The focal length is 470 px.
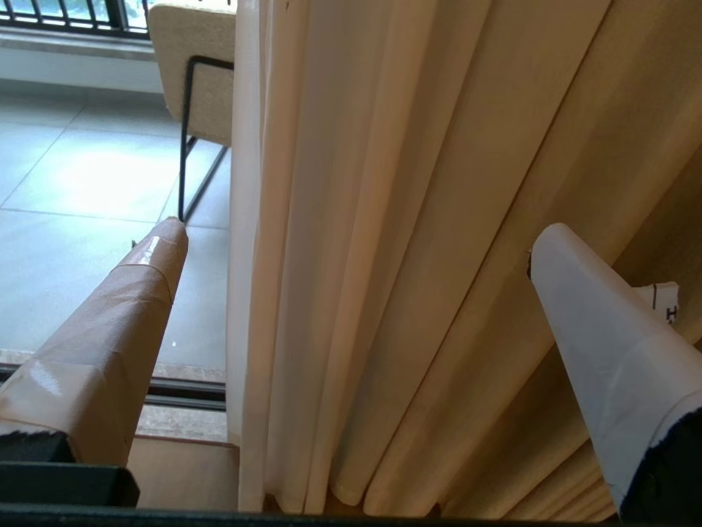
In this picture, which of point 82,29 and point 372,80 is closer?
point 372,80

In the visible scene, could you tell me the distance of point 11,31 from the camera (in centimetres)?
197.5

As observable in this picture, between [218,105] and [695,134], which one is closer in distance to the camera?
[695,134]

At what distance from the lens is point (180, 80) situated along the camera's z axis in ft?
4.296

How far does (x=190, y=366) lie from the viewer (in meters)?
1.308

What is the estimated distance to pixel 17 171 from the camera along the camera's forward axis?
173.9 cm

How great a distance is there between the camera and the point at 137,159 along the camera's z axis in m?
1.888

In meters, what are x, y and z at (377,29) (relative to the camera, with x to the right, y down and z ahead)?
(0.018, -0.166, 0.337)

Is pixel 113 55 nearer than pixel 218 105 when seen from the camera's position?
No

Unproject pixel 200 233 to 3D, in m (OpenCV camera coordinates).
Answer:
(-0.539, -0.107, 1.649)

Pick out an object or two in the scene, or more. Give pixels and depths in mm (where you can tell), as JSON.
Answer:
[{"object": "beige chair", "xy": [196, 65], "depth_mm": 1240}, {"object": "curtains", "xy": [406, 219]}]

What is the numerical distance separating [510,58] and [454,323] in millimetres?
357

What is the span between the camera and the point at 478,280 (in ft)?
1.919

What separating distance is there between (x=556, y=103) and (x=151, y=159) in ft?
5.944

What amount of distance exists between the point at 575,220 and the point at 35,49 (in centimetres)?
238.9

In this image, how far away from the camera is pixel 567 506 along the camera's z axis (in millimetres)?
788

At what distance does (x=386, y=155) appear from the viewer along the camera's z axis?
0.384 m

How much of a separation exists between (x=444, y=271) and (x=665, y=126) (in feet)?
0.855
